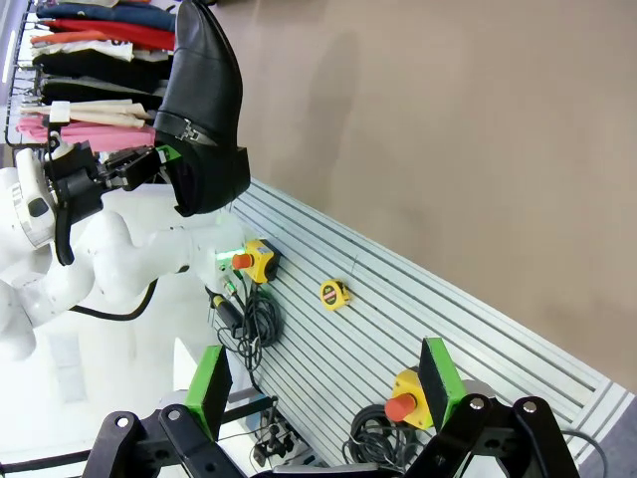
As far as I can tell, point (x=77, y=23) is 1128 millimetres from the camera.
The straight-line distance between the tape measure at (x=333, y=292) and point (x=127, y=74) is 1474 millimetres.
Of the tape measure at (x=333, y=292) and point (x=579, y=330), the one in front from the camera's view is point (x=579, y=330).
The distance of point (x=77, y=23) from point (x=305, y=76) is about 1396 millimetres.
The photo places point (x=127, y=74) at a depth of 1413 millimetres.
Compared with point (x=372, y=274), point (x=335, y=419) is farther from the lens by 98 millimetres.
Checking point (x=378, y=154) against point (x=305, y=76), the farther from the camera turns out to be point (x=305, y=76).
The real-world distance between point (x=372, y=274) and point (x=335, y=419) is approximately 359 millimetres.
